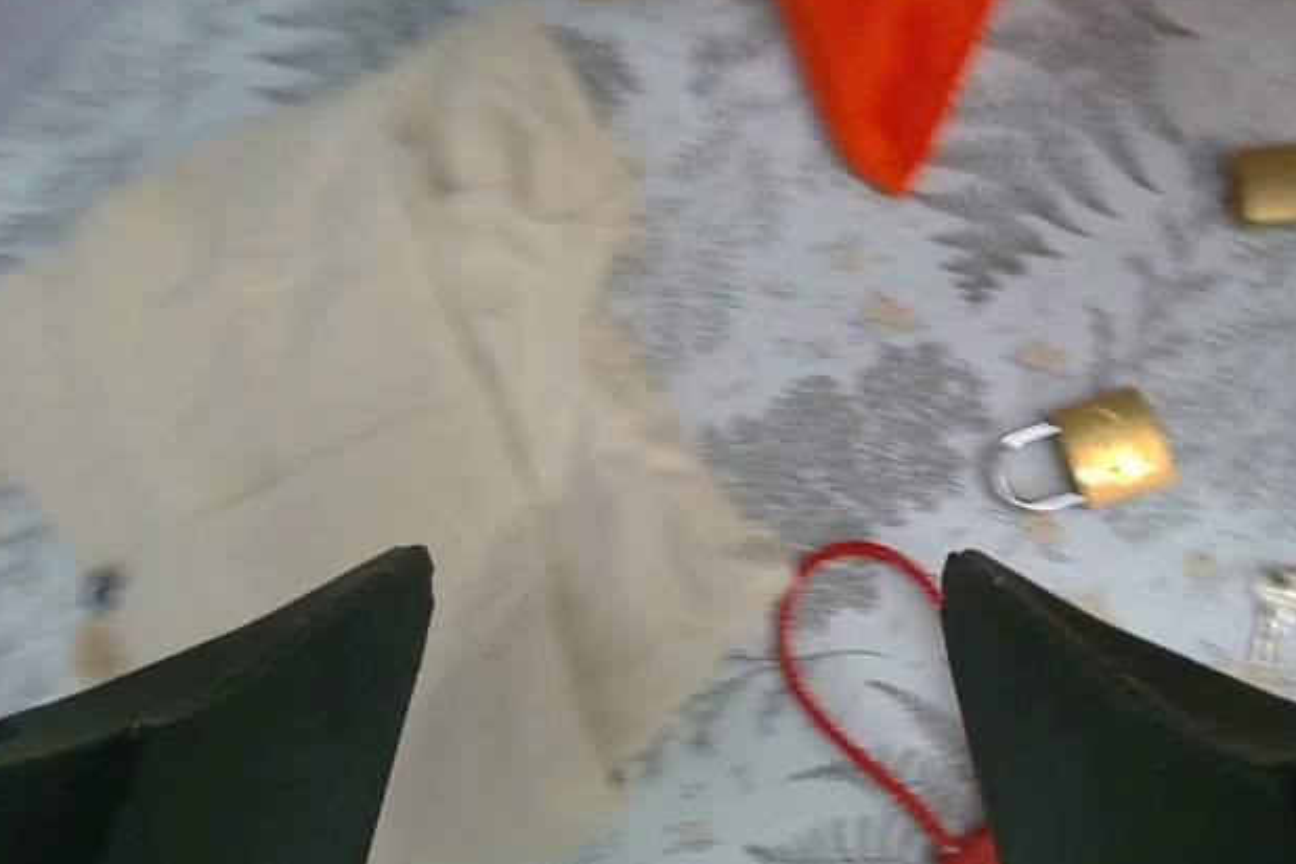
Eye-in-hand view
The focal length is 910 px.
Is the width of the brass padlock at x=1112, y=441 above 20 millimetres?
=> yes
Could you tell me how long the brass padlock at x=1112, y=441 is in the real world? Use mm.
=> approx. 59 millimetres
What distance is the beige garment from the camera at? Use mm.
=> approx. 312 millimetres
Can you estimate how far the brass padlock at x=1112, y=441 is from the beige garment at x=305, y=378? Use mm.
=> approx. 279 millimetres
